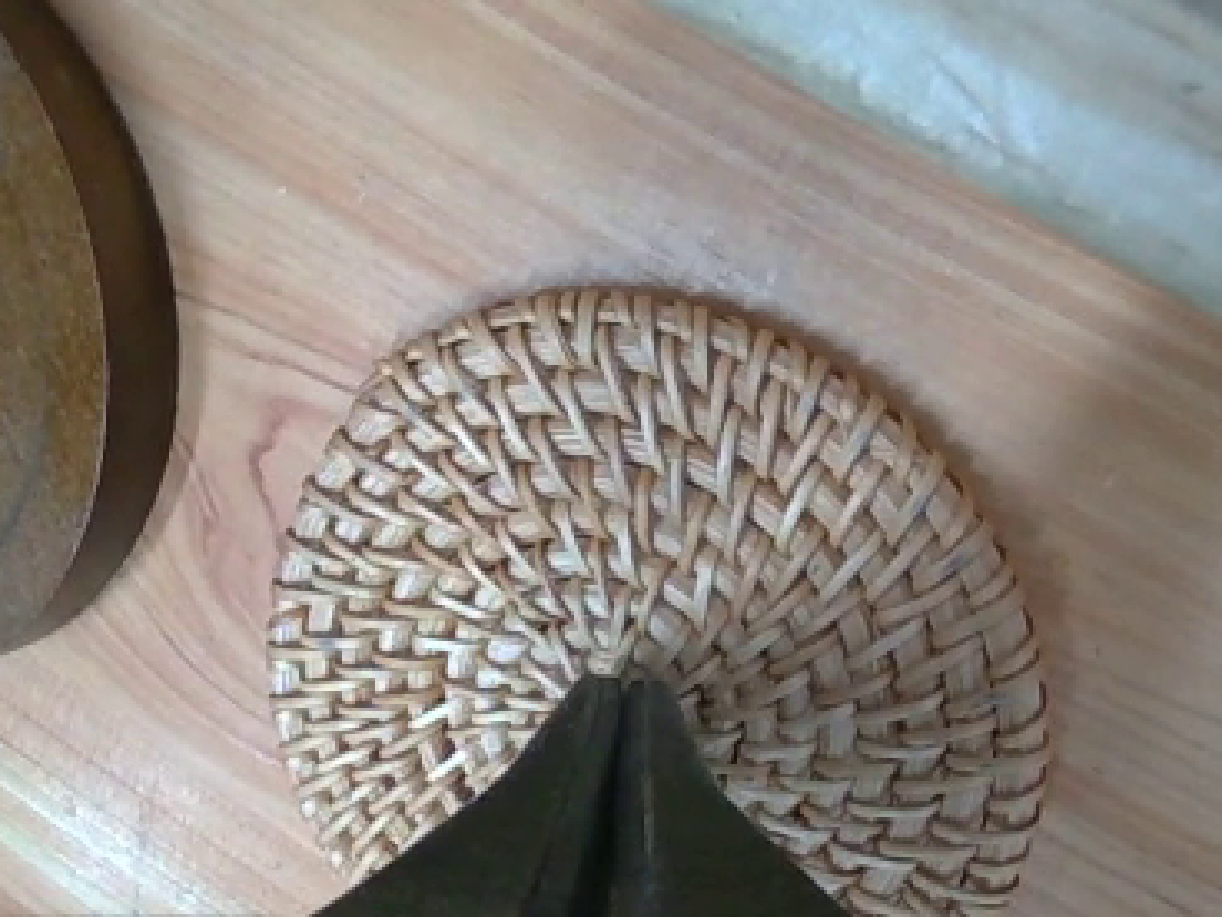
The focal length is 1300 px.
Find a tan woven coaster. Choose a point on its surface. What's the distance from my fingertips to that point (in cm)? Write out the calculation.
Where the fingertips would meet: pixel (621, 713), depth ~ 14.9 cm
Tan woven coaster: pixel (579, 483), depth ~ 14.6 cm
Ahead = object depth - fingertip depth = 14.6 - 14.9 = -0.3 cm
Right of the fingertips ~ -0.5 cm
Down from the fingertips ~ -2.6 cm
Total distance = sqrt(ahead**2 + right**2 + down**2) = sqrt((-0.3)**2 + (-0.5)**2 + (-2.6)**2) = 2.7 cm
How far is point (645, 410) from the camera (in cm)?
14.2
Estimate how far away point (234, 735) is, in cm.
18.2
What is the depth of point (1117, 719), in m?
0.14
